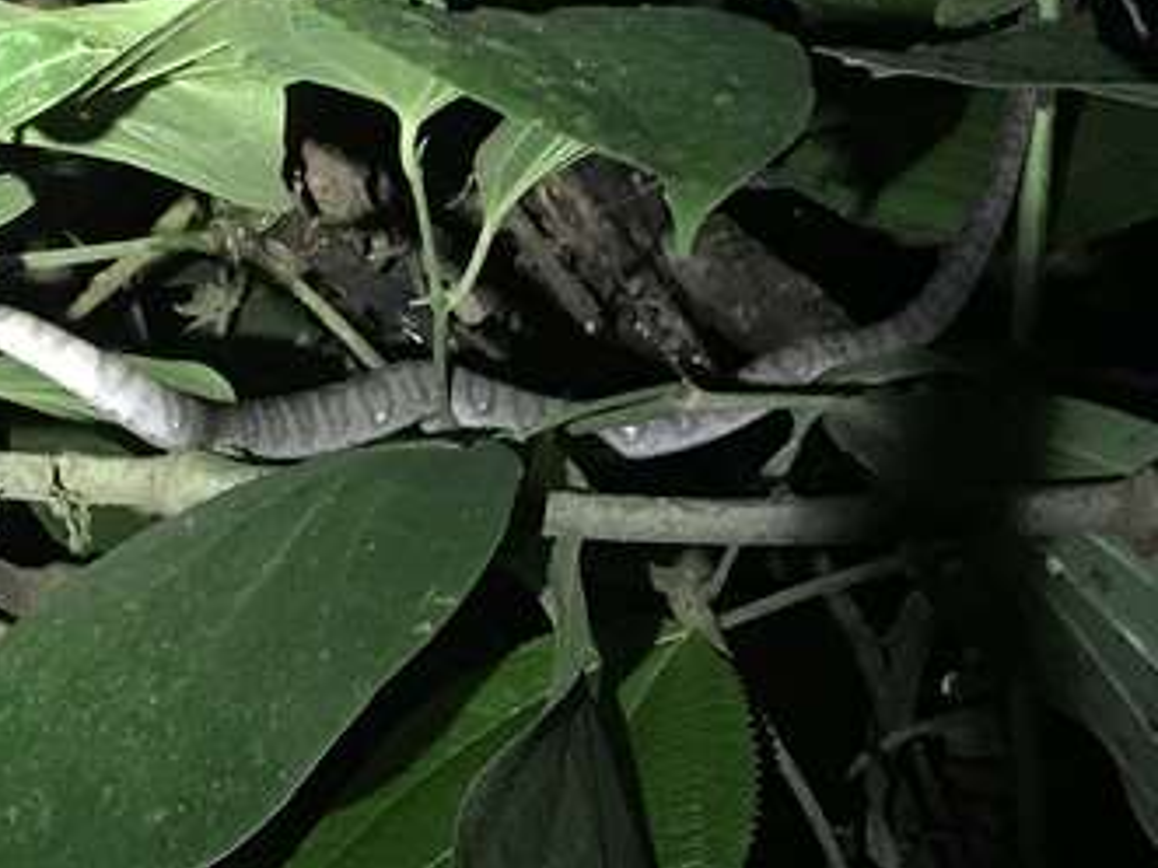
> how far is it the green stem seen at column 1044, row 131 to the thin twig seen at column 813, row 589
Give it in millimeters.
Around 166 millimeters, point to point.
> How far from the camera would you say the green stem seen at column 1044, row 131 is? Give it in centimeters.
The depth is 88.8 centimeters.
